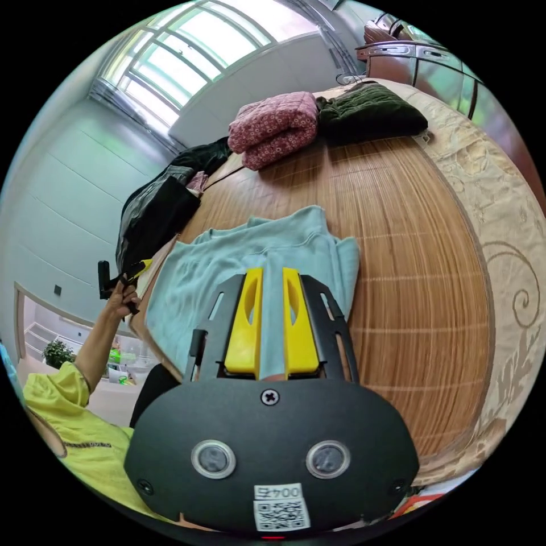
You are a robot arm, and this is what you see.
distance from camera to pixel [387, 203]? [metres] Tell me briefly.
Pixel [387, 203] lies at roughly 0.237 meters from the camera.
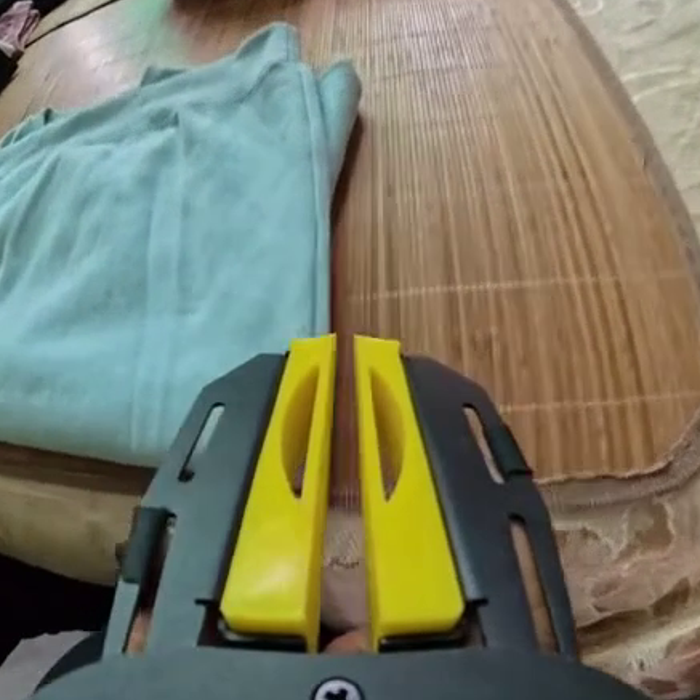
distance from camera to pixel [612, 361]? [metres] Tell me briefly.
Pixel [612, 361] lies at roughly 0.237 meters from the camera.
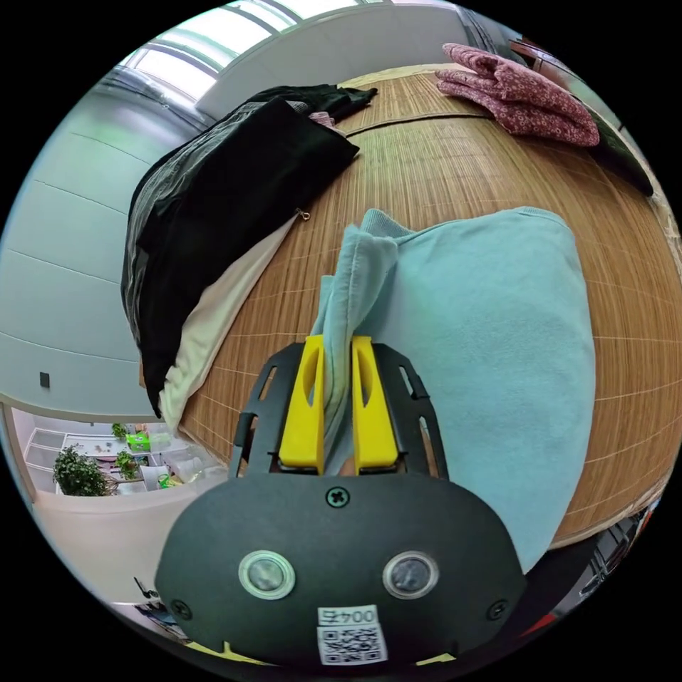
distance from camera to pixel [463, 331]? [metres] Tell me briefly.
Pixel [463, 331] lies at roughly 0.162 meters from the camera.
